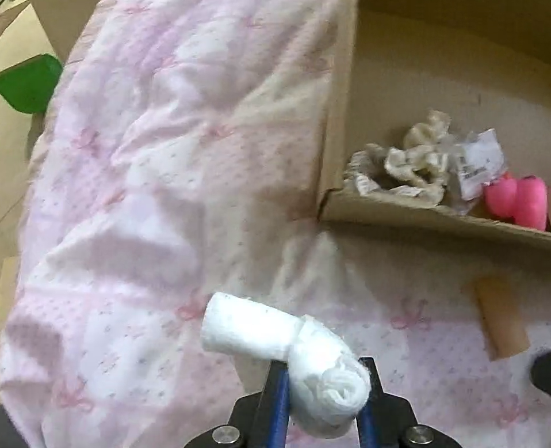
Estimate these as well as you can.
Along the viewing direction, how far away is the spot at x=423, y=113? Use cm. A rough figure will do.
22 centimeters.

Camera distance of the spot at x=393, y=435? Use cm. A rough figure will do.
7 centimeters.

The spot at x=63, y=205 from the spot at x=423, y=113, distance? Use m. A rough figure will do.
0.27 meters.

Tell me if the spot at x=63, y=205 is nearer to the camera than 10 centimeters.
No.

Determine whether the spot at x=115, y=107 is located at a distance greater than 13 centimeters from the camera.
Yes.

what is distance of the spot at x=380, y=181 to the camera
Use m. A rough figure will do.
0.21 meters.

